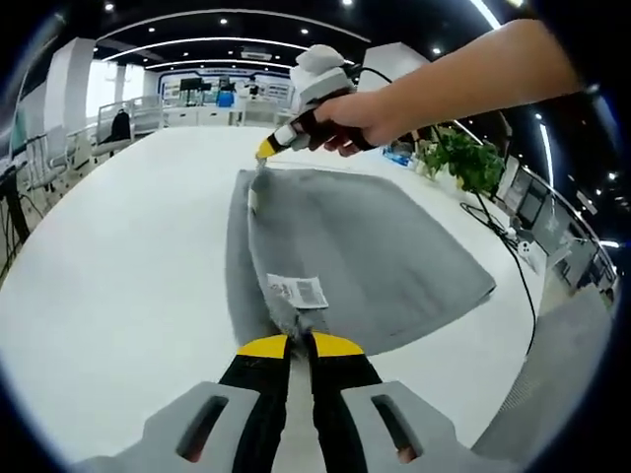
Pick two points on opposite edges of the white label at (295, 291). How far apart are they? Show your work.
Physical span: about 4.1 cm
Endpoints: (272, 290), (322, 293)
Span in pixels = sqrt((322 - 272)^2 + (293 - 290)^2) = 50 px
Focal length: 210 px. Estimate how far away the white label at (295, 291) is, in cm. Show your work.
Distance = focal length * physical span / span in pixels = 210 * 4.1 / 50 = 17.2 cm
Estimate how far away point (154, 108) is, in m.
1.62
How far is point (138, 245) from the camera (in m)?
0.16
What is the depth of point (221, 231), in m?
0.21
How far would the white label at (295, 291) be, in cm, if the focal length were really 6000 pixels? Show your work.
Distance = focal length * physical span / span in pixels = 6000 * 4.1 / 50 = 492.0 cm
